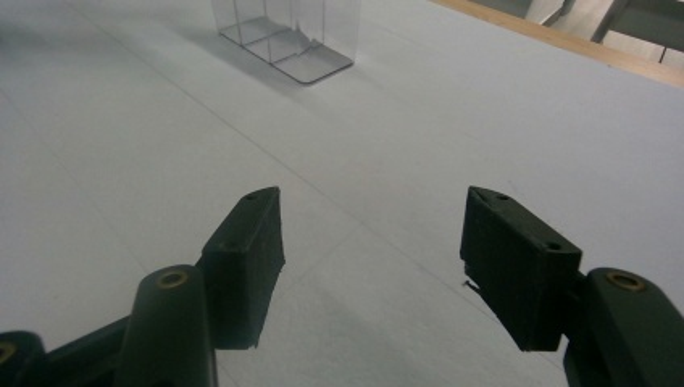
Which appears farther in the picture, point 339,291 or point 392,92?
point 392,92

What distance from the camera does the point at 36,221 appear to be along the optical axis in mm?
179

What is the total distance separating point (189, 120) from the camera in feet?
0.78

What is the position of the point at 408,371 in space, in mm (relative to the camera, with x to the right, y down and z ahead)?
(27, 72, 141)

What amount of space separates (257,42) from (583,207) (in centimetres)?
26.1

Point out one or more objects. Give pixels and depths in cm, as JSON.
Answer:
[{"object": "organizer", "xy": [287, 36], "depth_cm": 25.3}]

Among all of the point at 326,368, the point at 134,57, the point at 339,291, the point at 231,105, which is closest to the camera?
the point at 326,368

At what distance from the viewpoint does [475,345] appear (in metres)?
0.15

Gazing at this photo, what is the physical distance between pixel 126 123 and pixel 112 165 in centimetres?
4.1

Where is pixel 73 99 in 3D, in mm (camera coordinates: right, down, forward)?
(-191, -67, 248)

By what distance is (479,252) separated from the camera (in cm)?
9.1

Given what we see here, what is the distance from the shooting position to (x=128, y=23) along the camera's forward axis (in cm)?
32.9

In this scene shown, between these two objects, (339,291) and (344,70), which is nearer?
(339,291)

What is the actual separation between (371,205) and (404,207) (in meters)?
0.02

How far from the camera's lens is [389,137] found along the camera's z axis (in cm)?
23.6

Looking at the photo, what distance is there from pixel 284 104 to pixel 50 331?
18.4 cm

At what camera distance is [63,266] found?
16.3cm

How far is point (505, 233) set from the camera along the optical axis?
80 mm
